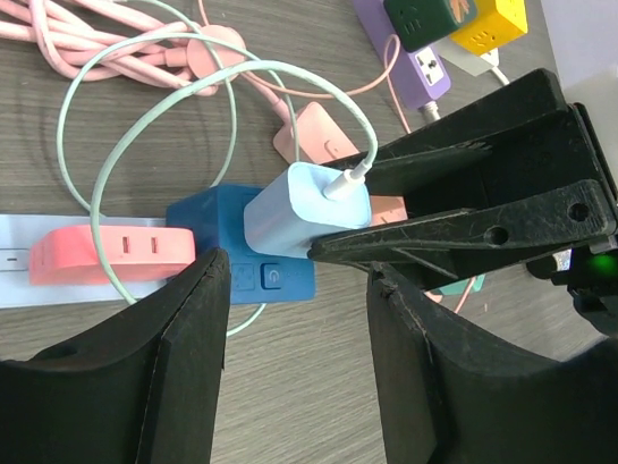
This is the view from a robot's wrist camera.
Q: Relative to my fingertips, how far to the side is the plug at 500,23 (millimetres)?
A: Right 199 millimetres.
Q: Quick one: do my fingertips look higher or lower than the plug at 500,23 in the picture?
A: Lower.
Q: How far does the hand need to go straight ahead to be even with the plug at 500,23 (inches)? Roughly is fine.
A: ~15 inches.
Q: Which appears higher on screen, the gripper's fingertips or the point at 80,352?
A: The gripper's fingertips.
